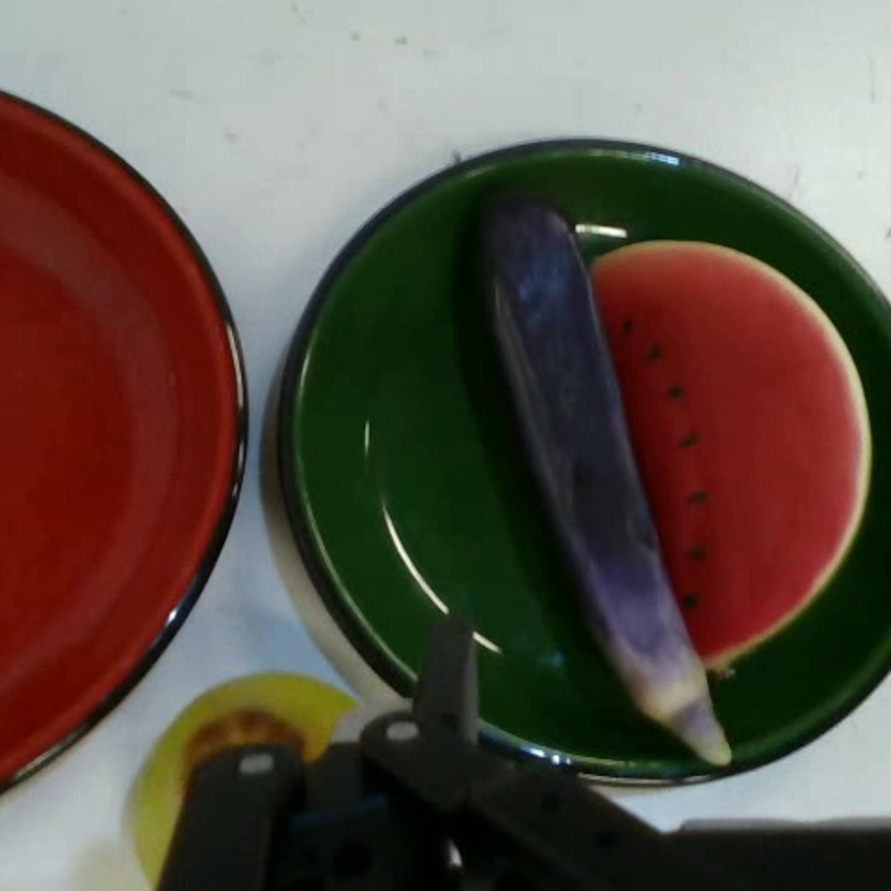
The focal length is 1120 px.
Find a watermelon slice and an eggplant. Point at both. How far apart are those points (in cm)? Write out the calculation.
Watermelon slice: at (741, 388), depth ≈ 36.6 cm
Eggplant: at (539, 297), depth ≈ 36.5 cm
Offset across the image ≈ 7.2 cm
Depth offset = 36.6 - 36.5 = 0.1 cm
Total distance = sqrt(offset across the image^2 + depth offset^2) = sqrt(7.2^2 + 0.1^2) = 7.2 cm
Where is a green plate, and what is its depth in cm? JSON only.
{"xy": [411, 500], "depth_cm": 37.2}
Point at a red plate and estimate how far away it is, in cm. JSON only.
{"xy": [80, 385], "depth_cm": 36.5}
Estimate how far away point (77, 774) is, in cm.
33.2
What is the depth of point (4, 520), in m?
0.348
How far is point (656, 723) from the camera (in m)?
0.341
